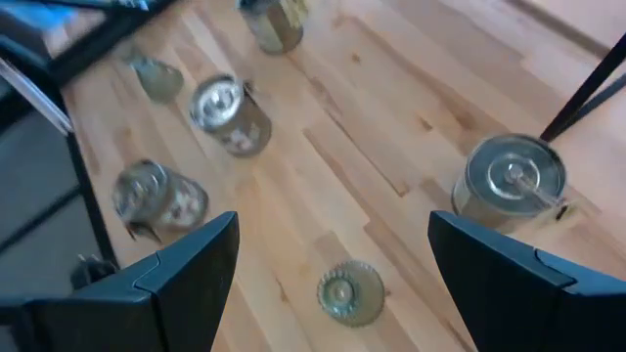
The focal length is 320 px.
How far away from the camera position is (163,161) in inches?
19.12

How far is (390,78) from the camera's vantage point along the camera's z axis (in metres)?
0.432

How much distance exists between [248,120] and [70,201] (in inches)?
13.78

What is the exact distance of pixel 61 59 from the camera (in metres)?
0.616

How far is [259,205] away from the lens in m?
0.418

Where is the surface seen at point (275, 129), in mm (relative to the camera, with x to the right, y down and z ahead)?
(-51, -66, 452)

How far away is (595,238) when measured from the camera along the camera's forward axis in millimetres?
312

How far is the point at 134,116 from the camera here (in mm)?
537

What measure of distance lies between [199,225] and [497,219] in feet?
1.159

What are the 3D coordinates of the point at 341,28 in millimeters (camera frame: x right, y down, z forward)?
(47, -224, 483)

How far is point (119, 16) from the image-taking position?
610 mm

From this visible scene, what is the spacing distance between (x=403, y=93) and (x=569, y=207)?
0.225 meters

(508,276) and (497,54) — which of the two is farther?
(497,54)

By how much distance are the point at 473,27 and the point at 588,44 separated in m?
0.130

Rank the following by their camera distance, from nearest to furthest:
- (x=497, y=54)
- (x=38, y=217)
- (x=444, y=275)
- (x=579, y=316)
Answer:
(x=579, y=316) → (x=444, y=275) → (x=497, y=54) → (x=38, y=217)

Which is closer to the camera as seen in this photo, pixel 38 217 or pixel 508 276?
pixel 508 276

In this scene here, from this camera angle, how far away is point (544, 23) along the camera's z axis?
0.400 metres

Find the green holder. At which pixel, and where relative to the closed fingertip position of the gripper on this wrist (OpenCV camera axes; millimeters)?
(349,291), offset (23, 82, 166)

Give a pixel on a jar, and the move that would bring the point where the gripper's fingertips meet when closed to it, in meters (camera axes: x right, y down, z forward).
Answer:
(510,181), offset (0.158, -0.014, 0.159)
